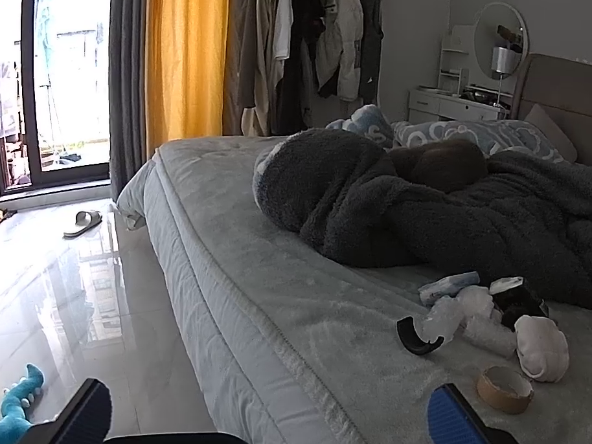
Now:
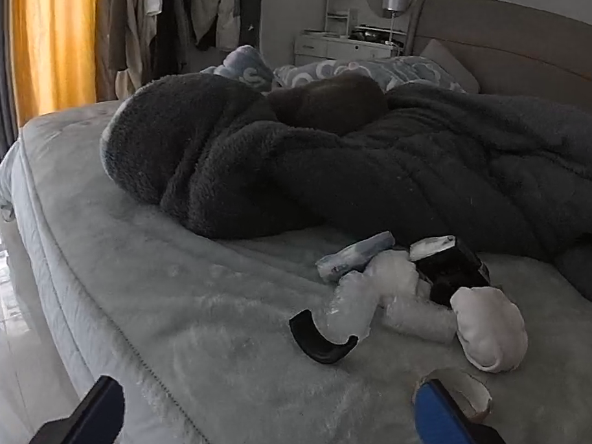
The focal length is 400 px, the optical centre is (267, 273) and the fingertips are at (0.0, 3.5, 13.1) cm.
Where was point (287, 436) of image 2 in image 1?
[386, 395]
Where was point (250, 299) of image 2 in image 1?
[368, 307]
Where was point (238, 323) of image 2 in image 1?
[358, 322]
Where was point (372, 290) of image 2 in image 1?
[458, 311]
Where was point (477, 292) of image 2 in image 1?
[534, 319]
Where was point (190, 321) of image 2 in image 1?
[324, 316]
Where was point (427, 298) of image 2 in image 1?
[498, 322]
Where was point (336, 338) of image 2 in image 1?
[428, 338]
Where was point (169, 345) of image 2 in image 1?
[306, 330]
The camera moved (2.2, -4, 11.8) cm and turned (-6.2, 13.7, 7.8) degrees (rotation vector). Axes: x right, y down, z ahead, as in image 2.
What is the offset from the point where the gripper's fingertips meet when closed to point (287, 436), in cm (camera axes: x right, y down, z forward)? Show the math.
In image 1: (386, 395)
Lens distortion: small
Without the rotation = (386, 395) rotated by (6.2, -13.7, -7.8) degrees = (297, 335)
Parallax in y = 335 - 436 = -101 px
Pixels from centre = 335 - 273 = 62 px
Depth = (focal length * move down - pixels from centre * move ahead) / parallax = (400 * (-4) - 62 * 11.8) / (-101) = (-1600 - 731.6) / (-101) = -2331.6 / (-101) = 23.1 cm
Right of the camera ~ 1.2 cm
Down from the camera ~ 10.0 cm
From the fingertips = (right, down, depth) - fingertips = (1.2, 10.0, 23.1) - (0.0, 3.5, 13.1) = (1.2, 6.5, 10.0) cm
Between the fingers? no
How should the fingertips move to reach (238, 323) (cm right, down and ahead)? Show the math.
In image 1: (358, 322)
Lens distortion: small
Without the rotation = (358, 322) rotated by (6.2, -13.7, -7.8) degrees = (263, 272)
Parallax in y = 272 - 323 = -51 px
Pixels from centre = 272 - 273 = -1 px
Depth = (focal length * move down - pixels from centre * move ahead) / parallax = (400 * (-4) - (-1) * 11.8) / (-51) = (-1600 - (-11.8)) / (-51) = -1588.2 / (-51) = 31.1 cm
Right of the camera = (x - centre x) * depth / focal length = (238 - 267) * 31.1 / 400 = -2.3 cm
Down from the camera = (y - centre y) * depth / focal length = (323 - 273) * 31.1 / 400 = 3.9 cm
From the fingertips = (right, down, depth) - fingertips = (-2.3, 3.9, 31.1) - (0.0, 3.5, 13.1) = (-2.3, 0.4, 18.0) cm
Between the fingers? no
